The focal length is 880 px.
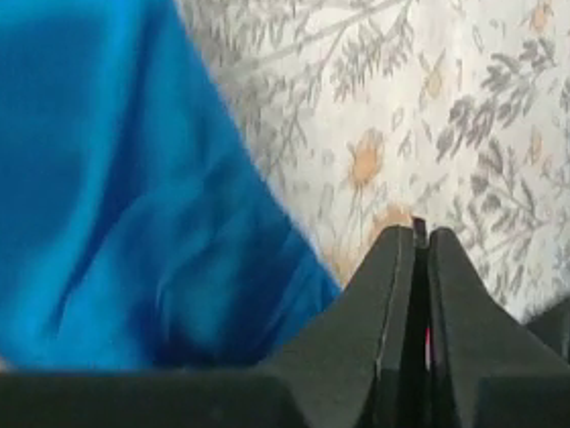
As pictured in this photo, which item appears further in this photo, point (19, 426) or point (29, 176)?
point (29, 176)

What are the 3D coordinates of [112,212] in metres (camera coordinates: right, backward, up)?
(-0.037, -0.204, 0.001)

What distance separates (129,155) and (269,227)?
0.062 meters

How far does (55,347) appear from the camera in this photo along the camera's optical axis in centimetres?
20.0

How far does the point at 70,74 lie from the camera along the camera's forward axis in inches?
7.26

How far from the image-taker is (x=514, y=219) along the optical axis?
0.403 metres

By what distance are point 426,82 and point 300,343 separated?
0.803 ft

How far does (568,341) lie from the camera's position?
19.2cm

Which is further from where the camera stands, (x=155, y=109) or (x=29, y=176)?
(x=155, y=109)

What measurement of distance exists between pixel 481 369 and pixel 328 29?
0.208m

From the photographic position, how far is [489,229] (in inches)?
15.21

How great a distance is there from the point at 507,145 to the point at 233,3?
182mm

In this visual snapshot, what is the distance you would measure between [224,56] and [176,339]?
78 millimetres

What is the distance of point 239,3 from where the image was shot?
24.7 cm

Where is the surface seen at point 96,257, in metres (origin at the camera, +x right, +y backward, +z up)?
(-0.040, -0.203, -0.009)

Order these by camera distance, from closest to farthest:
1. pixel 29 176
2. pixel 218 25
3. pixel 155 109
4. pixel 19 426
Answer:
pixel 19 426, pixel 29 176, pixel 155 109, pixel 218 25

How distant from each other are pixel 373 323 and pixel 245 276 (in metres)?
0.155

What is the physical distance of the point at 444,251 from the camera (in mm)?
126

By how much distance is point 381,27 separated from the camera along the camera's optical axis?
29.9 centimetres

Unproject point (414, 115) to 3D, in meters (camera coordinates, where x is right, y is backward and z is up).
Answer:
(0.049, -0.324, 0.037)

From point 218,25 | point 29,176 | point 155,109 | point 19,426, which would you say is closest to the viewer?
point 19,426

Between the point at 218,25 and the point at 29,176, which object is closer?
the point at 29,176

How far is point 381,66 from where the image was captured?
0.995ft
